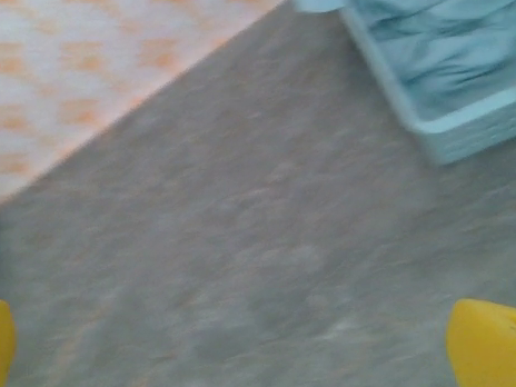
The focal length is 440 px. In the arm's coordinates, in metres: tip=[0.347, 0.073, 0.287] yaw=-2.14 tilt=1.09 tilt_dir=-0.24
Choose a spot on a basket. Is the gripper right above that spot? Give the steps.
Basket: pixel (446, 134)
Going straight down, the gripper lands at: (440, 383)
Error right in the picture ≈ 0.050 m
Error up in the picture ≈ 0.145 m
Picture right, in the arm's axes = (cos(yaw), sin(yaw)) = (cos(-2.14), sin(-2.14)) = (-0.539, -0.842)
Picture up, in the arm's axes = (-sin(yaw), cos(yaw)) = (0.842, -0.539)
Move = error right × picture right + error up × picture up = 0.050 × (-0.539, -0.842) + 0.145 × (0.842, -0.539) = (0.095, -0.120) m
Goal = tip + move = (0.347, 0.073) + (0.095, -0.120) = (0.442, -0.047) m
Length of the move = √(0.095² + (-0.120)²) = 0.153 m
Lined up (within 0.02 m)? 0.153 ≥ 0.02, so no
